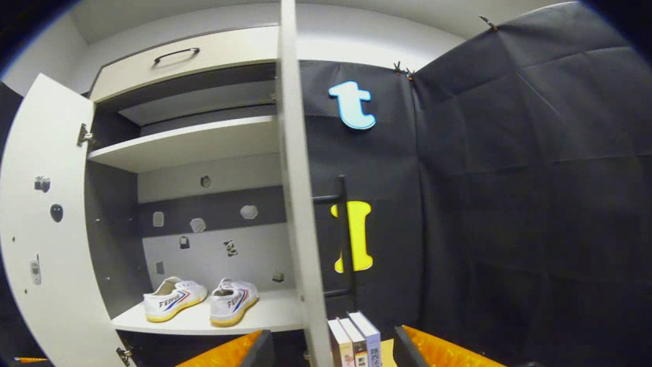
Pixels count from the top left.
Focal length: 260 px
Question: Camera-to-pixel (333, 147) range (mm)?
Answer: 1003 millimetres

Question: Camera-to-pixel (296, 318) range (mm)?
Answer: 416 millimetres

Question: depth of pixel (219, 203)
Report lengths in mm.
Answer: 676 millimetres

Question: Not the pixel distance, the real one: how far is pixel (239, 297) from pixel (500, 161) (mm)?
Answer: 904 millimetres

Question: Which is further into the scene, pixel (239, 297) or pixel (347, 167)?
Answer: Pixel (347, 167)

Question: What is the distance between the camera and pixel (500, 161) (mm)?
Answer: 709 millimetres

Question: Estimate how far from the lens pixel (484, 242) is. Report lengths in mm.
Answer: 737 millimetres

